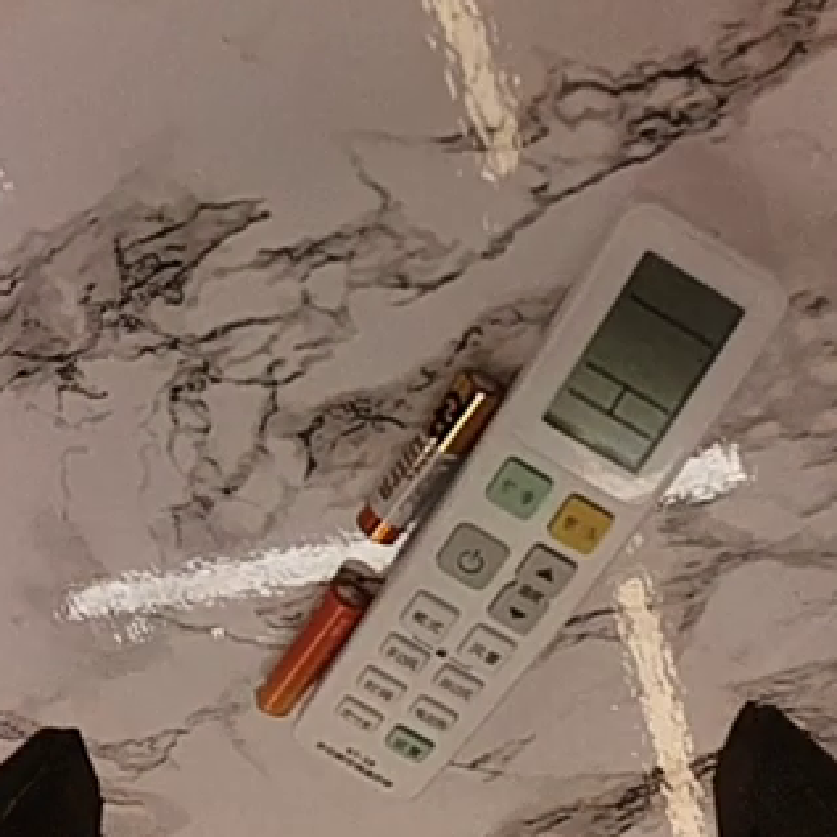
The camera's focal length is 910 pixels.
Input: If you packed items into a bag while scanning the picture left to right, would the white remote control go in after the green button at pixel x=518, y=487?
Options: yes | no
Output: yes
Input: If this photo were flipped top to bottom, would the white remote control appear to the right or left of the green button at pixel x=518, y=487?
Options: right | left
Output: right
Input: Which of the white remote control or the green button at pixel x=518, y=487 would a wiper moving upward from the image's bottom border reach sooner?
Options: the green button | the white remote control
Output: the green button
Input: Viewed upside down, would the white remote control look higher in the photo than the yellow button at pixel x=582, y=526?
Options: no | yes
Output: no
